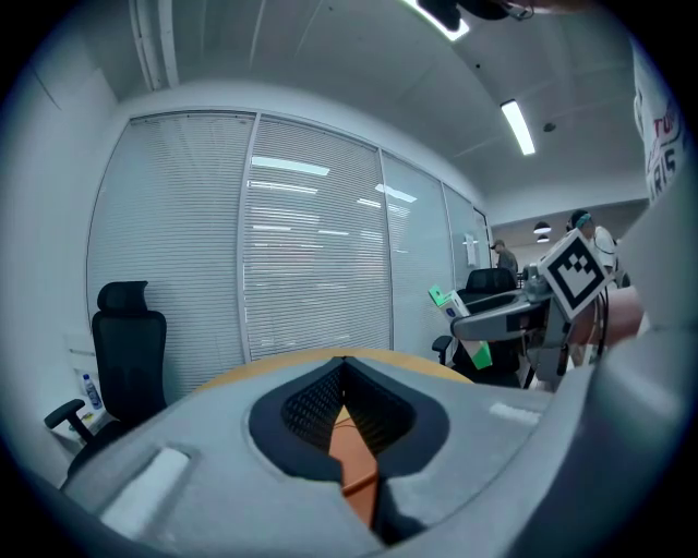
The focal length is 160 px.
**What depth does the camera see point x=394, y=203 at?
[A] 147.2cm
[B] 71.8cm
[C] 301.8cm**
A

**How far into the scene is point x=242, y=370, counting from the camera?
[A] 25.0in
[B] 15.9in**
A

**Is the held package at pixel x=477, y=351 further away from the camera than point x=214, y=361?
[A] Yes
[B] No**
B

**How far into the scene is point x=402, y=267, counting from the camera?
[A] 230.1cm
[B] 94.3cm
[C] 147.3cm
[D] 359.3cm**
C

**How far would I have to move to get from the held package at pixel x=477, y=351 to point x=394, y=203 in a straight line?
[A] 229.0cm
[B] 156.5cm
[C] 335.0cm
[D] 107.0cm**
B

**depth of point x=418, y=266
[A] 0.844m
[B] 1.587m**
B

